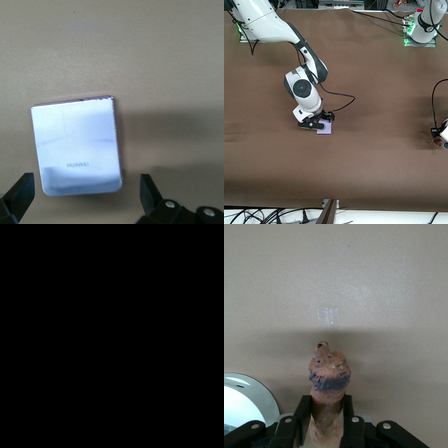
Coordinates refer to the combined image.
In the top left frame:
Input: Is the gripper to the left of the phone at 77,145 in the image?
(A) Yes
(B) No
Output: (B) No
